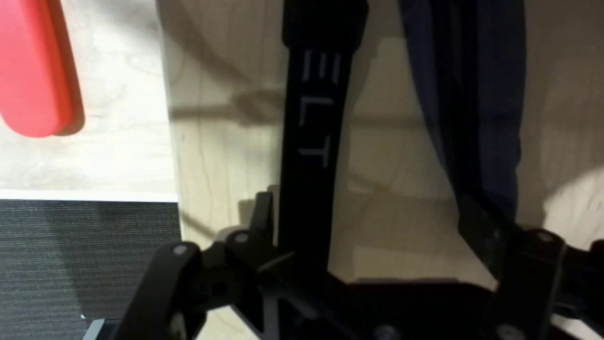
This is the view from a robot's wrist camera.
Query: What's the z-distance of the bag belt at pixel column 306, row 189 from the camera? Reply in plain English.
Result: Judging by eye, the bag belt at pixel column 306, row 189 is 0.16 meters from the camera.
Query: In this picture, how far from the camera is point column 250, row 19? Reply in plain English.
Result: The z-distance from the camera to point column 250, row 19 is 0.14 meters.
Query: quick q: point column 228, row 18 farther from cam than point column 409, row 217?
Result: Nope.
Query: Is point column 132, row 267 out past 0.5 meters from the camera?
Result: Yep.
